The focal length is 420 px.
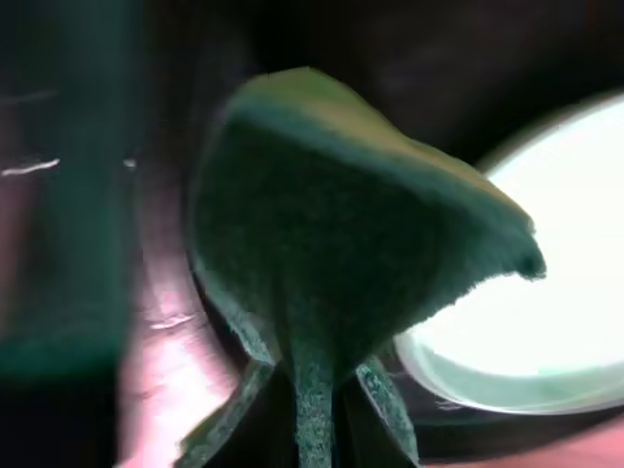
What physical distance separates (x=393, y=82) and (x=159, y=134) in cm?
8.6

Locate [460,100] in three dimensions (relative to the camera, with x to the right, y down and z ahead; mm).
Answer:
(57, -51, 161)

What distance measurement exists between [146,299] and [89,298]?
23 mm

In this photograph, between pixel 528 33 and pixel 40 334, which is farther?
pixel 40 334

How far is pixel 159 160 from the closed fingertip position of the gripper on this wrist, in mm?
100

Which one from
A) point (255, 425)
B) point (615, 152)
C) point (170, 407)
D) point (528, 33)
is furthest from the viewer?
point (170, 407)

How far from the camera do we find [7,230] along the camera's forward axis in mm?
158

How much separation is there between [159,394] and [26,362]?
63mm

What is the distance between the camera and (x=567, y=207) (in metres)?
0.196

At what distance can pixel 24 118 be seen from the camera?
13.8cm

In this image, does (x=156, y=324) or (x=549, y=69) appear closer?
(x=549, y=69)

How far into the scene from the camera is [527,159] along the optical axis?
0.179 m

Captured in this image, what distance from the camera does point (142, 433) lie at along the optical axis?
0.231 metres

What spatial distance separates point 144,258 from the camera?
174 millimetres

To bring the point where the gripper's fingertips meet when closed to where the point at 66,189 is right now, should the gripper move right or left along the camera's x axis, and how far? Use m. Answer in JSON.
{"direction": "left", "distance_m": 0.089}

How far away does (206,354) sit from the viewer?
0.209 meters

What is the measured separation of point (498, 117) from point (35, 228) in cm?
18.5

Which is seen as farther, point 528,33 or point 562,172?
point 562,172

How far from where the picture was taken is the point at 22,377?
0.644ft

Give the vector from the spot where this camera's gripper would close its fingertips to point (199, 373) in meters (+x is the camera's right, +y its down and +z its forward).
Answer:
(-0.056, 0.038, 0.120)

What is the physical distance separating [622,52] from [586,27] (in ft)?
0.066

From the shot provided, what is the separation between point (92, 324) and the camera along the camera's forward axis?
18.7 centimetres

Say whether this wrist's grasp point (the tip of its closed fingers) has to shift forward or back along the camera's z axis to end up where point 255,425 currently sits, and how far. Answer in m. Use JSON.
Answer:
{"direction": "back", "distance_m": 0.031}

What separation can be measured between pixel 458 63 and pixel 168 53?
10.1cm

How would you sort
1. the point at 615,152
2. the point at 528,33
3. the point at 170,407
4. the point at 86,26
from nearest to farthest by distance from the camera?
the point at 86,26, the point at 528,33, the point at 615,152, the point at 170,407

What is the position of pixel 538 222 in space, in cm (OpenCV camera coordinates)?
(10.7, -0.5, 19.9)

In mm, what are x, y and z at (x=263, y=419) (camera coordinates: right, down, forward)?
(-8, 29, 66)
